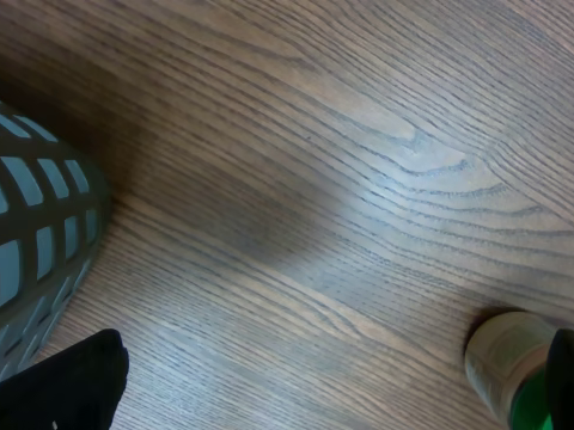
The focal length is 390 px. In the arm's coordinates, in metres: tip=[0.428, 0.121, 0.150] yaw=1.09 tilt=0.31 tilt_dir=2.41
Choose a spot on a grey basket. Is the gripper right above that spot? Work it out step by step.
Grey basket: pixel (2, 239)
Where the gripper would land: (295, 230)
Gap right in the image: about -0.093 m
Gap up in the image: about 0.022 m, ignoring height (the point only appears below the landing spot because of the viewpoint)
Image right, in the arm's axes = (cos(yaw), sin(yaw)) = (cos(1.09), sin(1.09)) = (0.462, 0.887)
Image up, in the arm's axes = (-sin(yaw), cos(yaw)) = (-0.887, 0.462)
Move = gap right * image right + gap up * image up = -0.093 * (0.462, 0.887) + 0.022 * (-0.887, 0.462) = (-0.062, -0.072) m
New position = tip + move = (0.428, 0.121) + (-0.062, -0.072) = (0.366, 0.049) m
Length of the move = sqrt((-0.062)^2 + (-0.072)^2) = 0.095 m
Lined up (within 0.02 m)? 0.095 >= 0.02, so no
